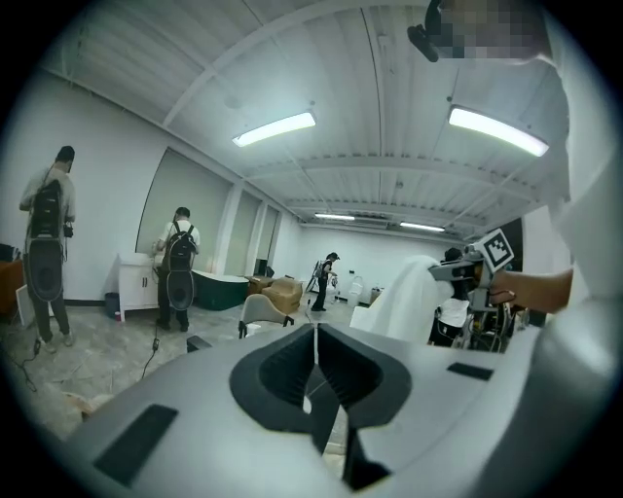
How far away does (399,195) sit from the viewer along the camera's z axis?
2877 millimetres

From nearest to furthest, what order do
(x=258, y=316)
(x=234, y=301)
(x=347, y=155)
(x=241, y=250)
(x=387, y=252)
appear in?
(x=258, y=316) → (x=347, y=155) → (x=234, y=301) → (x=241, y=250) → (x=387, y=252)

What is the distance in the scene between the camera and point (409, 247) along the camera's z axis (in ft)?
13.863

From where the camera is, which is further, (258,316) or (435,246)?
(435,246)

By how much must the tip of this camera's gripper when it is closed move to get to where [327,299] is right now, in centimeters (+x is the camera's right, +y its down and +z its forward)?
(44.0, 150.9, 439.0)

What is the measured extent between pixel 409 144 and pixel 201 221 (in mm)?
3702

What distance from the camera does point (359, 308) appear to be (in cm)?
236.8

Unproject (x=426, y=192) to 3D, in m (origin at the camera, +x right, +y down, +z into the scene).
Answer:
(2.288, -1.169, 2.423)

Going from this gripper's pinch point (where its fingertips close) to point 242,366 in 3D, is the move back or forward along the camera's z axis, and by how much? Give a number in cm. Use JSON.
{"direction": "back", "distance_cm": 4.8}

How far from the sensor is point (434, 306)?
23.6cm

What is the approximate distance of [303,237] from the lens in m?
5.232

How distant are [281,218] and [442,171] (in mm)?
4070

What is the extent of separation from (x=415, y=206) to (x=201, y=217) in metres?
4.764

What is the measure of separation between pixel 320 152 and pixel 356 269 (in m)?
3.603

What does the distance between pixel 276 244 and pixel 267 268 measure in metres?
0.794

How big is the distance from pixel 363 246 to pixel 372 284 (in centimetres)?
125.9

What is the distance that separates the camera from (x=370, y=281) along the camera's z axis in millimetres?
4481

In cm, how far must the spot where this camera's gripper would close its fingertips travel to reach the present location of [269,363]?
5.4

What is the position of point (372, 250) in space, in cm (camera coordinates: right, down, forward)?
(189.8, 2.0, 454.5)

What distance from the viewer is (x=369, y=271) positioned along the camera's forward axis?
4.516 metres

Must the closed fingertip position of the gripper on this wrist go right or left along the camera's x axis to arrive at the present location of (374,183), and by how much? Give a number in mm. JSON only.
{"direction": "right", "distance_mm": 1200}

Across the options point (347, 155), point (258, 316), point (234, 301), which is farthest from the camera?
point (234, 301)

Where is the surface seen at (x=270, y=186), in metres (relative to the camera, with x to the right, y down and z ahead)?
(-1.104, -1.629, 3.502)

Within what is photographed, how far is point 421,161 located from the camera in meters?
1.678

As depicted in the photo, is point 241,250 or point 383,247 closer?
point 241,250

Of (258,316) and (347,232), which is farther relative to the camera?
(347,232)

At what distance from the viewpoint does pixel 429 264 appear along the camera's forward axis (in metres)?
0.262
